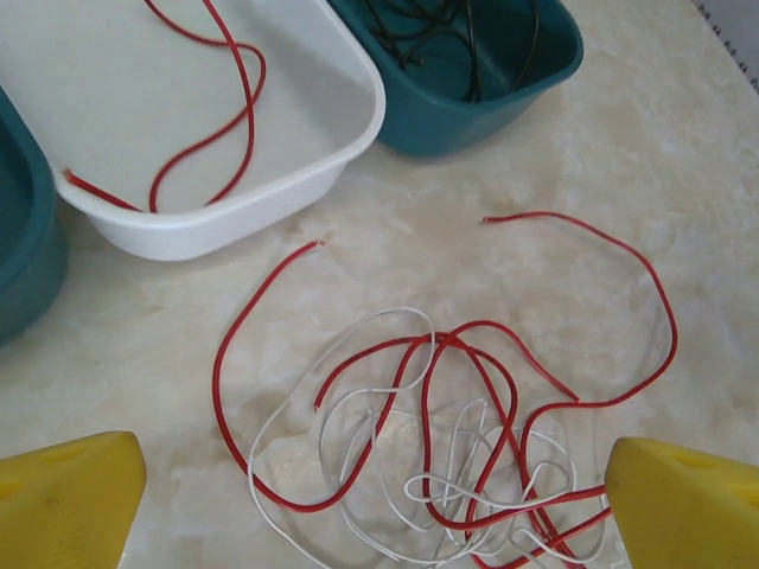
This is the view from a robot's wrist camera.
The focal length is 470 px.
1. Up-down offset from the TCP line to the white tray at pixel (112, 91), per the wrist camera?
Up by 5.7 centimeters.
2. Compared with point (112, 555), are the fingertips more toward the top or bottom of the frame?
Top.
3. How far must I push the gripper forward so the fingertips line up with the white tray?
21.5 centimeters.
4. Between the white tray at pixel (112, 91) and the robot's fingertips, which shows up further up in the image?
The white tray at pixel (112, 91).
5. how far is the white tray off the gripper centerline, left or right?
Left by 15.0 centimeters.
